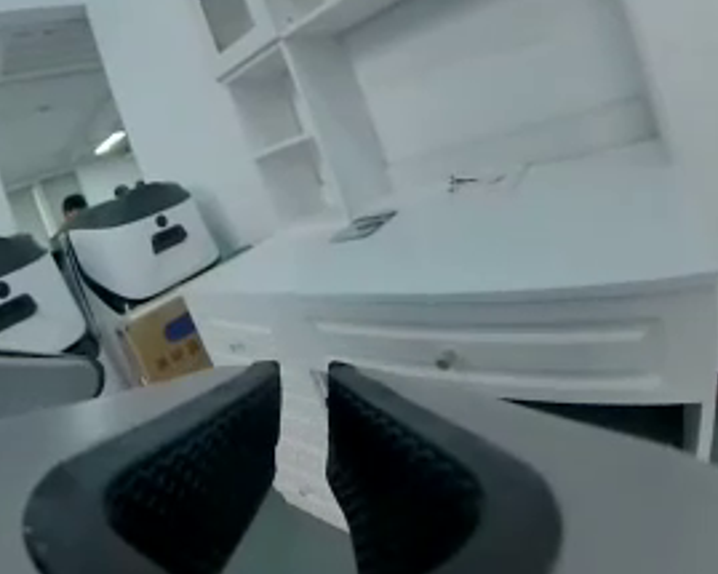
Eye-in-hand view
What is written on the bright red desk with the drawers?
The desk is white, not red.
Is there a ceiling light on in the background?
Yes, a ceiling light is glowing at the upper left.
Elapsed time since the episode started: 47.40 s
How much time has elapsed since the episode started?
47.40 s
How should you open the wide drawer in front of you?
Grip its round knob and pull gently straight out.
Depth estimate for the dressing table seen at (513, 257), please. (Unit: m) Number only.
0.53
